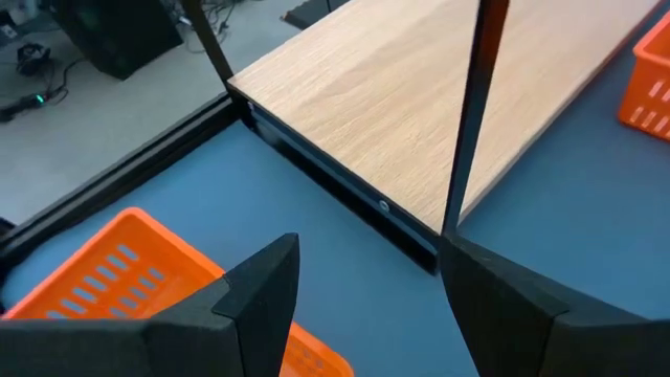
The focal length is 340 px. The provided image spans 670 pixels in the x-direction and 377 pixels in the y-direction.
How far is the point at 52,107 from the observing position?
6.904ft

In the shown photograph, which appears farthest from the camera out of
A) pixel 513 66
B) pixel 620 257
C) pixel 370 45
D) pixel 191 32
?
pixel 191 32

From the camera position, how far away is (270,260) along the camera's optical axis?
84 millimetres

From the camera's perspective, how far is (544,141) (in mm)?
235

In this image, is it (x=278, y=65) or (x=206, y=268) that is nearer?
(x=206, y=268)

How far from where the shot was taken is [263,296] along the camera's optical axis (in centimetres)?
7.1

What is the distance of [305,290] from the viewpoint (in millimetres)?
203

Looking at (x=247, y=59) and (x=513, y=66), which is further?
(x=247, y=59)

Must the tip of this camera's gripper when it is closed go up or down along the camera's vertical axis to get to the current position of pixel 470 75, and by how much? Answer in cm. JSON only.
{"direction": "up", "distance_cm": 4.9}

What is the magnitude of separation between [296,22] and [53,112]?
160.9 centimetres

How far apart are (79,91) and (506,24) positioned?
2658 mm

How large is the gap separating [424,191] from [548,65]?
0.129 metres

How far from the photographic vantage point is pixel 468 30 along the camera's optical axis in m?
0.251

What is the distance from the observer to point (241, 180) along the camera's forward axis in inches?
10.28

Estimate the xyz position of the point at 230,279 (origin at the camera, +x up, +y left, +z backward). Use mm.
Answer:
(-19, 23, -73)

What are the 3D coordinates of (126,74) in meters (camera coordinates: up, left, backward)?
(0.745, 1.350, -2.141)

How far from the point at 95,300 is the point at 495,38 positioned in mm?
222

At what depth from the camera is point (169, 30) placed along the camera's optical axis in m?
2.190

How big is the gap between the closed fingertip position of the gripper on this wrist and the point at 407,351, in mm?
96

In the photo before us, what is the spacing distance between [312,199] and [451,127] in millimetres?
104

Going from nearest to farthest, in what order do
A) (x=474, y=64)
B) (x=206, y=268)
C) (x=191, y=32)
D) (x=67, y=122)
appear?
(x=474, y=64) → (x=206, y=268) → (x=67, y=122) → (x=191, y=32)

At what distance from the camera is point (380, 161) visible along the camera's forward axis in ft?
0.633

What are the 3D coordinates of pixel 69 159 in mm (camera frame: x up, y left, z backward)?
(167, 1406, -1757)

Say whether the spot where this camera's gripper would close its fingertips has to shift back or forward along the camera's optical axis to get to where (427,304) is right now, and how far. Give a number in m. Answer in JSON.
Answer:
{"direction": "forward", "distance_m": 0.078}

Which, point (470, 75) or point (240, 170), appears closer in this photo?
point (470, 75)

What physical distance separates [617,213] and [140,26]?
2.522 metres

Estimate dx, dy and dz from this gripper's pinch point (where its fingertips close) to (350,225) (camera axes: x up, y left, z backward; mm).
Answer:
(-3, 2, -114)
